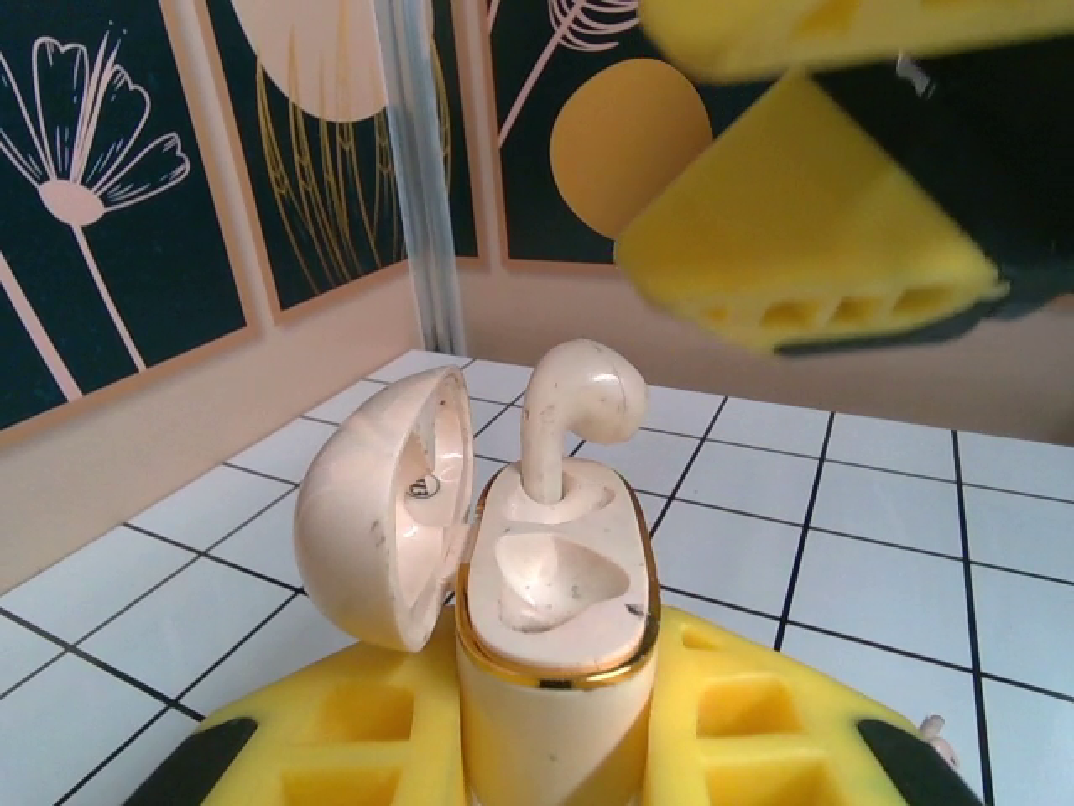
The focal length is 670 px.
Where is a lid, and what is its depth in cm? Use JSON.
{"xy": [386, 487], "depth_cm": 6.8}
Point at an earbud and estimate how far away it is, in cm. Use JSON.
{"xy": [583, 390], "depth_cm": 8.6}
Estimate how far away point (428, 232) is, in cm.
81.1
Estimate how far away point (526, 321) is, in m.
0.825
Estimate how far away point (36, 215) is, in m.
0.454
